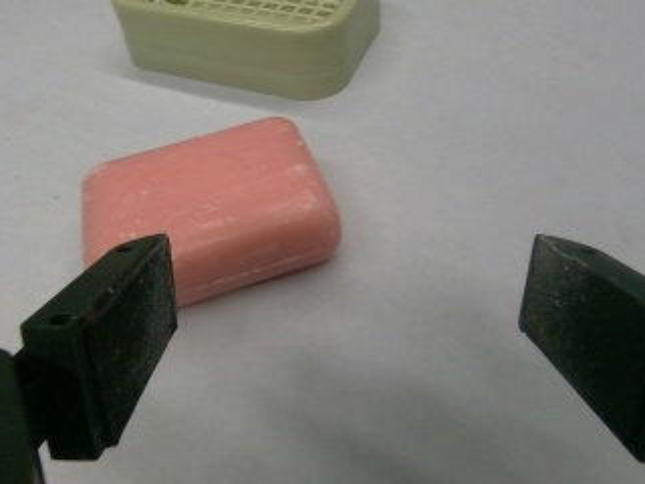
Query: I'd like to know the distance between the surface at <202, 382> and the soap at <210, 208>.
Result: 5.2 cm
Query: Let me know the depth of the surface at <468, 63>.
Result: 21.4 cm
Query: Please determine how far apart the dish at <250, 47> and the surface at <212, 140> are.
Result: 6.8 cm
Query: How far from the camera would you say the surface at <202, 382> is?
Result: 13.0 cm
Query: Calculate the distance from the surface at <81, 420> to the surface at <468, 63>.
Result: 21.7 cm
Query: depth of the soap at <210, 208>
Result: 13.0 cm
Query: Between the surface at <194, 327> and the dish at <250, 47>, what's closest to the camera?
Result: The surface at <194, 327>
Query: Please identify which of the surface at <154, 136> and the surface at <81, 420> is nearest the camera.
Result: The surface at <81, 420>
